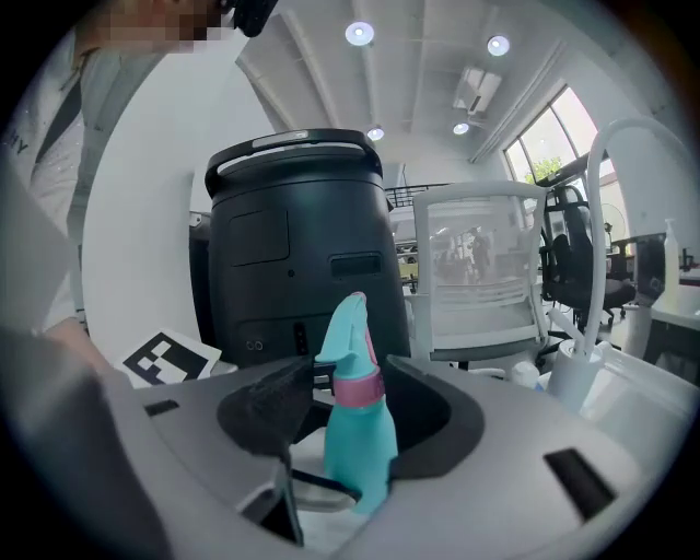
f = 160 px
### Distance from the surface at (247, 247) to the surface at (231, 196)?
approx. 15.3 centimetres

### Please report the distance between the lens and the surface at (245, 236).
approx. 33.9 centimetres

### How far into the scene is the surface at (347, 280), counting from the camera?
approx. 36.3 centimetres

